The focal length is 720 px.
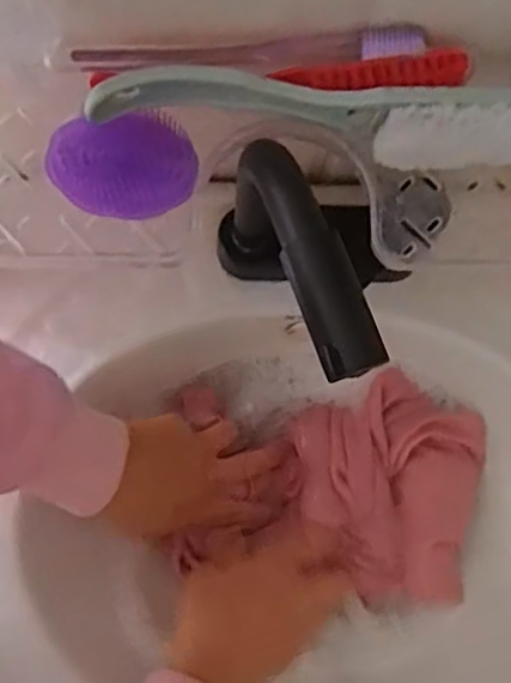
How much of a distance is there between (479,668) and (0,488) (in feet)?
1.113

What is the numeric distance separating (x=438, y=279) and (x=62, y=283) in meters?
0.272

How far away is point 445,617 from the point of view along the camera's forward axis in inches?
20.91

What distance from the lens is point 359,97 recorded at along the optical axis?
34.4 centimetres

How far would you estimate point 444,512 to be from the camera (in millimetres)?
534

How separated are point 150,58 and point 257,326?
230 millimetres

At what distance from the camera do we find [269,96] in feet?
1.147

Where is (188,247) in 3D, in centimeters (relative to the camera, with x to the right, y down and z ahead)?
(-4.9, -6.9, 52.1)

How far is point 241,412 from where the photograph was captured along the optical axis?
0.591m

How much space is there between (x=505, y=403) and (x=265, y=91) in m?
0.317

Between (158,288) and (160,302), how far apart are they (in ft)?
0.039

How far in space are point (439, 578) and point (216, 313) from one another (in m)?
0.254

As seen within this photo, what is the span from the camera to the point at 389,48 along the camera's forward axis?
35.6cm

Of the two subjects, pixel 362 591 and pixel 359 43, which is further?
pixel 362 591

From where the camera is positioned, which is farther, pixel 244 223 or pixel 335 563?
pixel 335 563

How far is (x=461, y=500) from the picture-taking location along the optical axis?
53.2 centimetres

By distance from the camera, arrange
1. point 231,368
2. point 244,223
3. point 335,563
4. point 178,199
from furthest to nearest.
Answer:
point 231,368 → point 335,563 → point 244,223 → point 178,199

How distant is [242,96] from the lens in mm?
351

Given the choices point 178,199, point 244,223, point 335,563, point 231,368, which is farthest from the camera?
point 231,368

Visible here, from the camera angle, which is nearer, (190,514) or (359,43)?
(359,43)

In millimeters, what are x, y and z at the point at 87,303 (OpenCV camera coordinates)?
(-123, -28, 520)

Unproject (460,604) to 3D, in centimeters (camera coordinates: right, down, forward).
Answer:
(14.9, 19.1, 53.3)

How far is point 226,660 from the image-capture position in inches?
17.38
